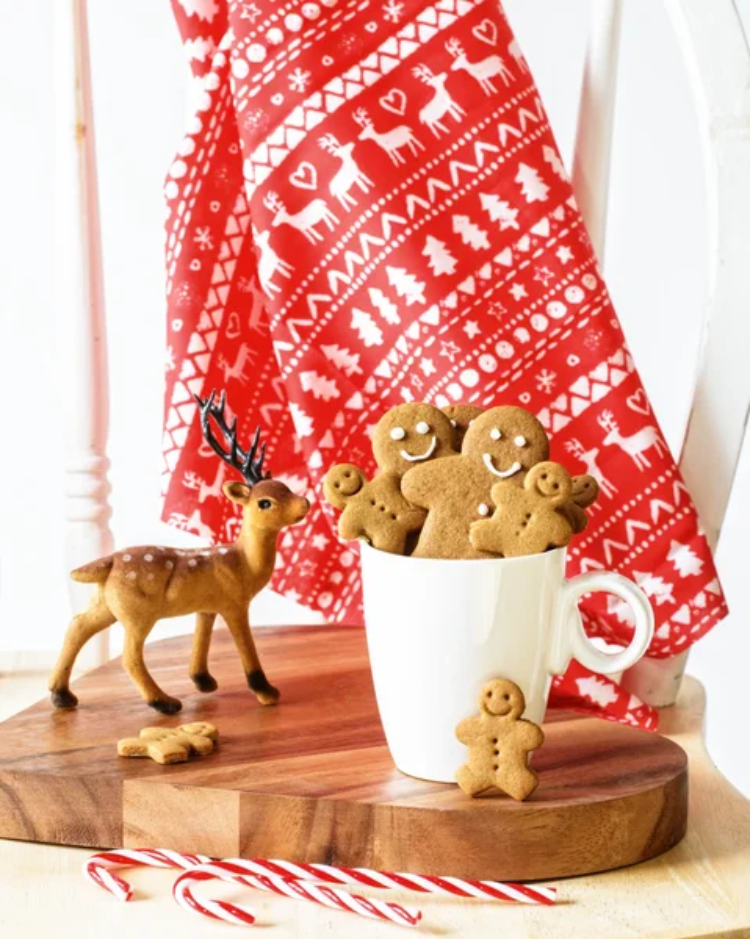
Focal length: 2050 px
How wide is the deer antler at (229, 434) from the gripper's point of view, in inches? Roughly 0.8 inches.
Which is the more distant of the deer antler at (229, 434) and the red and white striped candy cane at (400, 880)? The deer antler, I'd say.
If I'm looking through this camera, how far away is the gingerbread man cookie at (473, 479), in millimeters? Estimated at 732 millimeters.
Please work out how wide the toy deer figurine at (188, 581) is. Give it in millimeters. 80 millimeters or so.
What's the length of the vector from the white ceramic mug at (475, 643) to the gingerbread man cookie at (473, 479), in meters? Just about 0.061 meters.
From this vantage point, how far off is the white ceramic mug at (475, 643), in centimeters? I'd estimate 70.8 centimeters.
